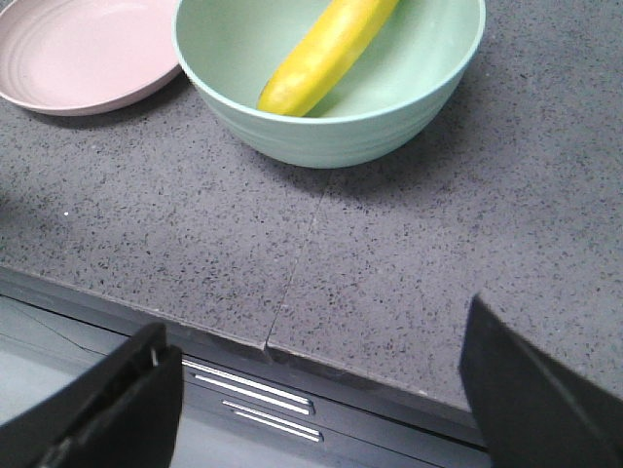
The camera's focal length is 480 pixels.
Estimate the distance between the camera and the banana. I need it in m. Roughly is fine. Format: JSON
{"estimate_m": 0.34}
